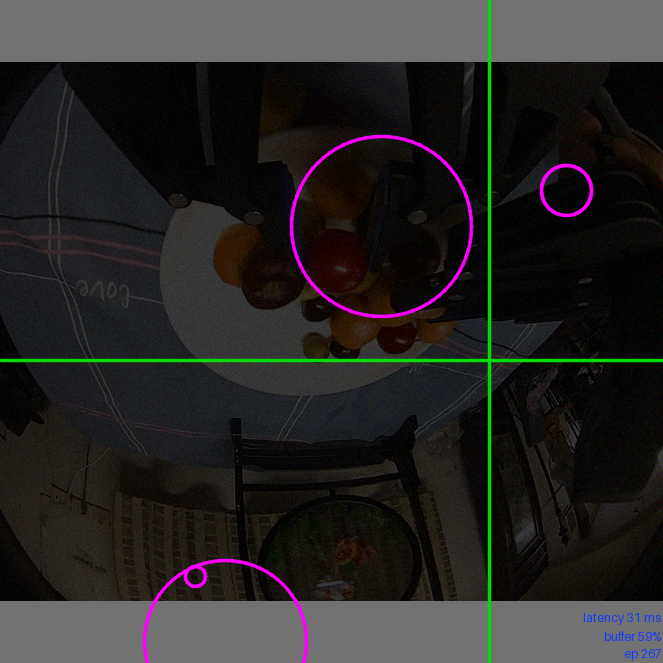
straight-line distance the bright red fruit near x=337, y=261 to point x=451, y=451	1624 mm
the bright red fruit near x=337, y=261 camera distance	105 mm
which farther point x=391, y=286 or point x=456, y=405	point x=456, y=405
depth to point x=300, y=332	249 mm
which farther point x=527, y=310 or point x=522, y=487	point x=522, y=487
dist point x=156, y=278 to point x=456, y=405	519 mm
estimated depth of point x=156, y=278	179 mm
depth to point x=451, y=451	1334 mm
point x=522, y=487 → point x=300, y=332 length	1848 mm
